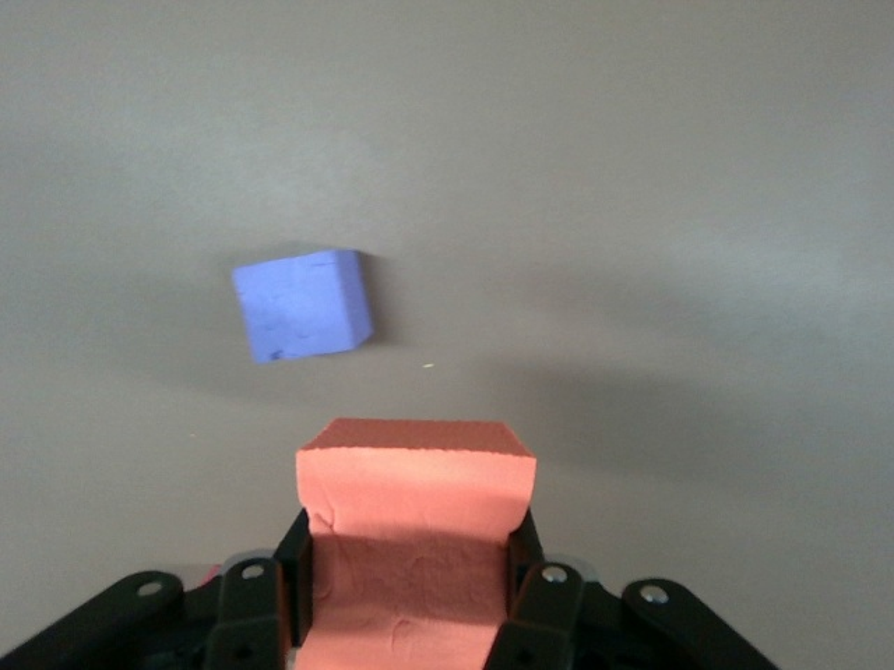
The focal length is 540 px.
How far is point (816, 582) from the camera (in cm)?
39.4
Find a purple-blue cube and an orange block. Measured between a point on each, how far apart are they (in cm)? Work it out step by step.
Purple-blue cube: pixel (305, 307), depth ≈ 31.2 cm
Orange block: pixel (414, 503), depth ≈ 13.0 cm
Offset in the image plane ≈ 9.5 cm
Depth offset = 31.2 − 13.0 = 18.2 cm
Straight-line distance = √(offset in the image plane² + depth offset²) = √(9.5² + 18.2²) = 20.5 cm
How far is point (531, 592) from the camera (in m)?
0.109
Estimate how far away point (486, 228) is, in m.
0.355
